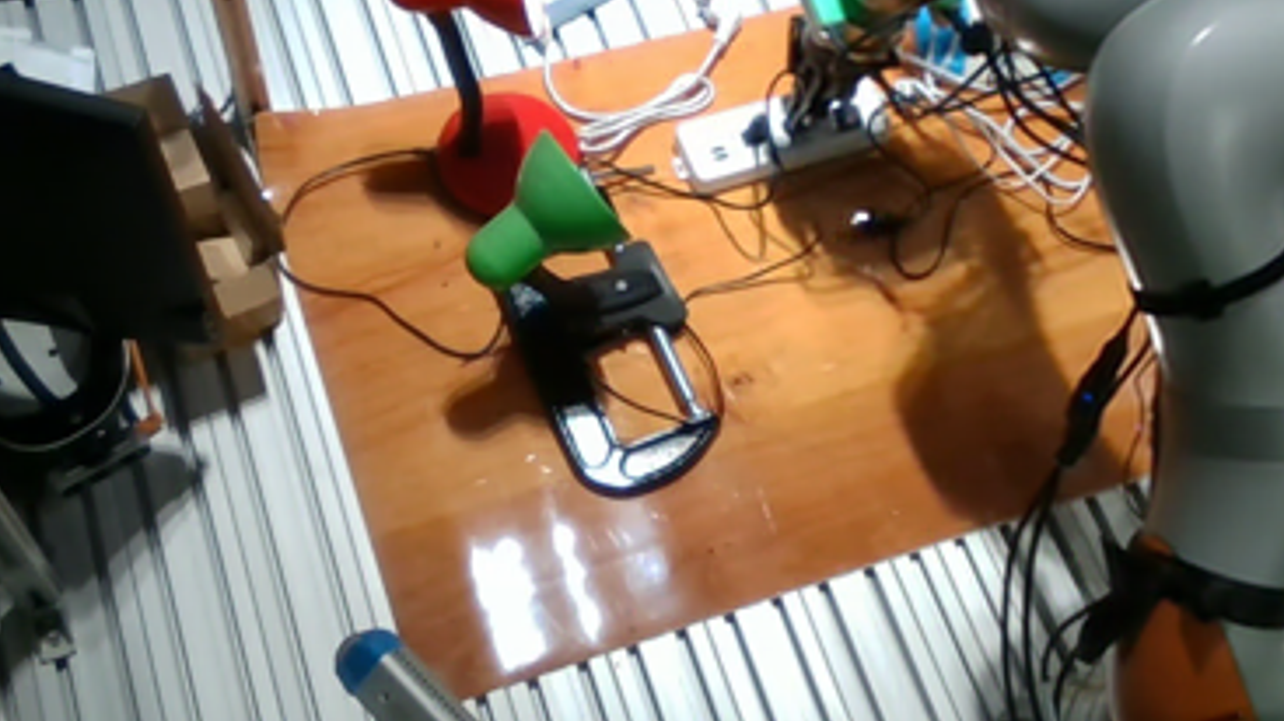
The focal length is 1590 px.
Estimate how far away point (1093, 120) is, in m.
0.912
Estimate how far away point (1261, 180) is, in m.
0.881
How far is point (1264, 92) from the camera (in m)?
0.866
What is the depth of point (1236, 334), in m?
0.913
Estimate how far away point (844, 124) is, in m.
1.460
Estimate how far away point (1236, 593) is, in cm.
93.8
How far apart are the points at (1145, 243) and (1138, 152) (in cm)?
5.9
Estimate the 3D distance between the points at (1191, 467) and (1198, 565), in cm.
5.9
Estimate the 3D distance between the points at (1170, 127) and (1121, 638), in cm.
32.2
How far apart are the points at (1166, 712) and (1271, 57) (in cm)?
39.0
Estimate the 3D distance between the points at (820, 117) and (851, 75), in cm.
9.3
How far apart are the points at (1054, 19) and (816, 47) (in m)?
0.413
